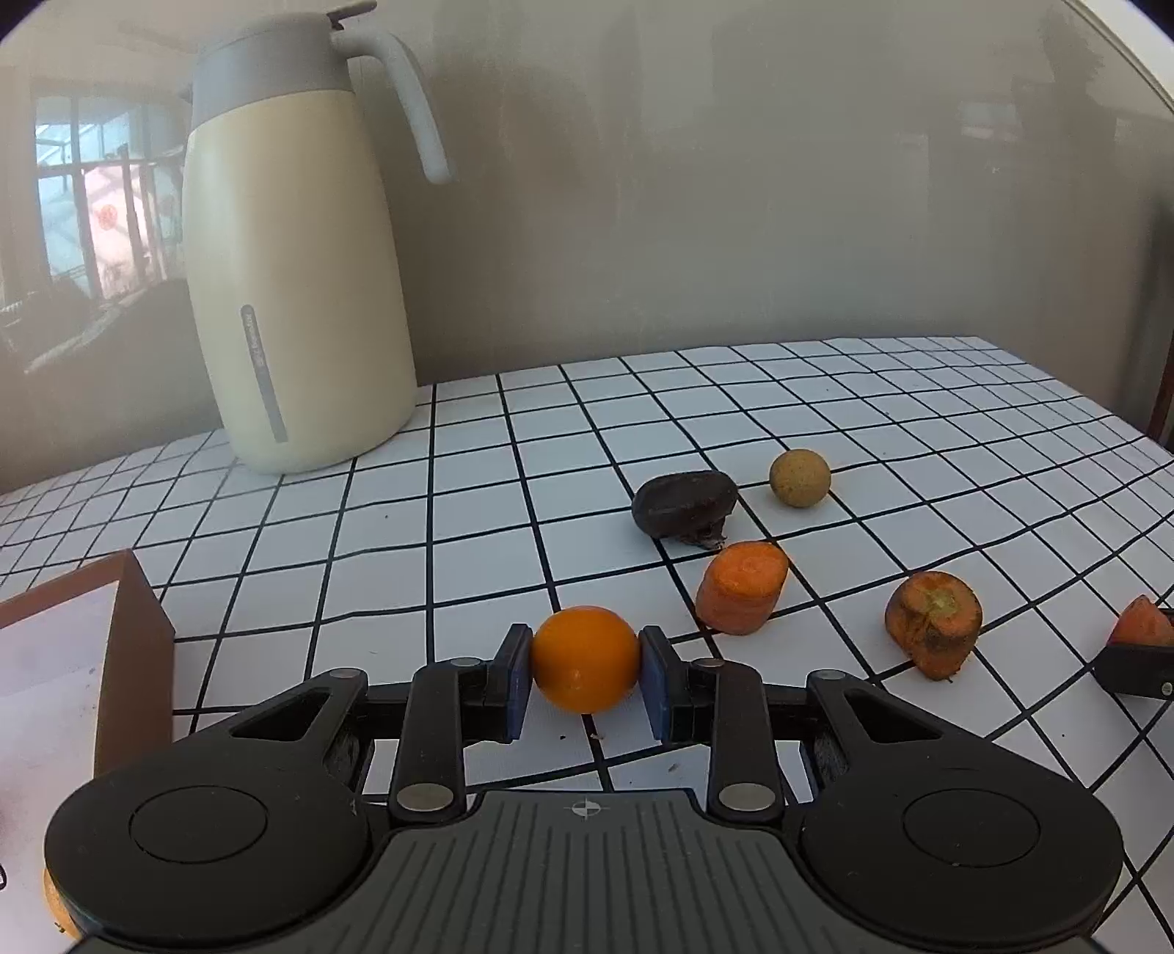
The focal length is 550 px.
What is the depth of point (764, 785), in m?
0.063
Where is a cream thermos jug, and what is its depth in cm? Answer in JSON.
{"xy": [287, 227], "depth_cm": 22.2}
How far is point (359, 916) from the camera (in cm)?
3.9
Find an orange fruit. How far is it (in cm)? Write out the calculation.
Position in the image: (585, 654)
Edge pixels: (585, 606), (585, 713)
Size in the image = 713 - 606 = 107 px
Real size ≈ 2.8 cm
Depth = focal length · real size / size in the image = 550 · 2.8 / 107 = 14.4 cm
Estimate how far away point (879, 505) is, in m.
0.238
